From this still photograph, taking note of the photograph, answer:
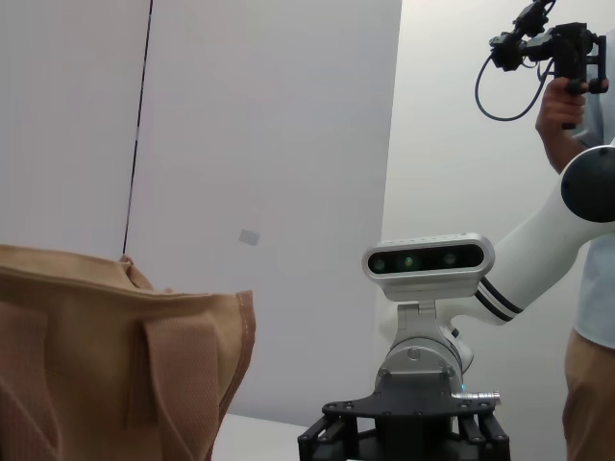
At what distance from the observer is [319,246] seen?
913mm

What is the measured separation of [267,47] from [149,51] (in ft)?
0.627

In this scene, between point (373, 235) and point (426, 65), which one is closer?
point (373, 235)

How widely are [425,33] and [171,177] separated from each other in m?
1.083

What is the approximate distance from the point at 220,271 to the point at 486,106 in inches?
43.59

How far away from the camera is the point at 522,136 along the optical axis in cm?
169.4

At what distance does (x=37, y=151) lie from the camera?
2.322 feet

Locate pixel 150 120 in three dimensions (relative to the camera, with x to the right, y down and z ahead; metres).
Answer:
(-0.240, -0.179, 0.935)

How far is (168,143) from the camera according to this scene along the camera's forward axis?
932 mm

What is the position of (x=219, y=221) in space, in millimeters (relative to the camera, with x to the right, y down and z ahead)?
(-129, -18, 925)

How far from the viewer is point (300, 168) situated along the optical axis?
915 millimetres

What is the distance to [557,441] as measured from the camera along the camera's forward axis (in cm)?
166.2

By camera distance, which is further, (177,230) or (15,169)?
(177,230)

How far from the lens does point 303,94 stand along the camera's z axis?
2.999 ft

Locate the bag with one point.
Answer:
(95,354)

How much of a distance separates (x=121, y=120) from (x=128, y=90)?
0.167 feet

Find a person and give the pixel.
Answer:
[586,145]

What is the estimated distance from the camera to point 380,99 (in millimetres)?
905
